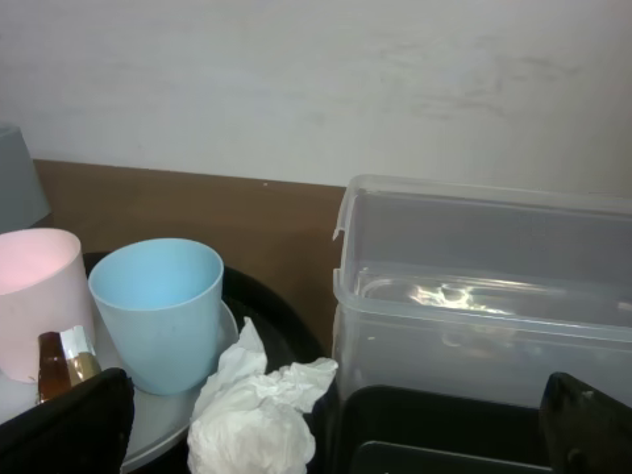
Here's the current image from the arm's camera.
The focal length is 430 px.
Would you agree or disagree that, from the camera's view, the tissue is not on the gripper's right?
Answer:
agree
Rotating the image by a full turn, which half holds the blue cup, left or right?
Answer:
left
If you swept your eyes up from the bottom edge of the picture, which of the tissue or the blue cup would you come to first?
Answer:
the tissue
